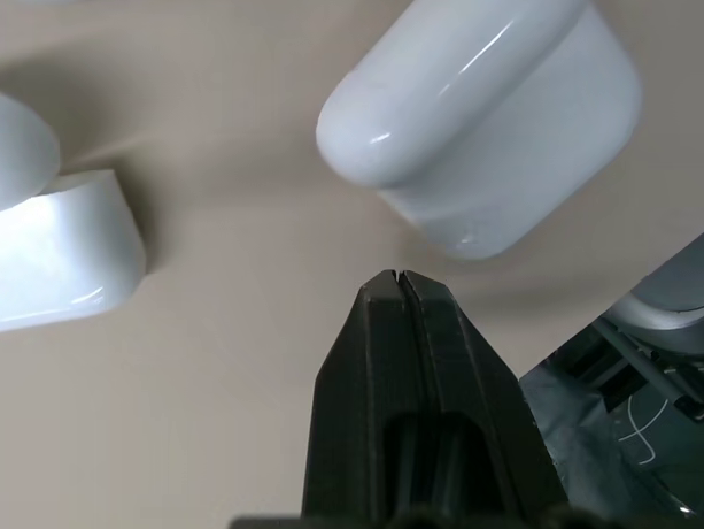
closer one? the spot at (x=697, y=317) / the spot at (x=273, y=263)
The spot at (x=273, y=263)
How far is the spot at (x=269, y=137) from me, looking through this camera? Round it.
10cm
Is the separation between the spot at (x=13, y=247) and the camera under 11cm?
Yes
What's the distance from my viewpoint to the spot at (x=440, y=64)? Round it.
7cm
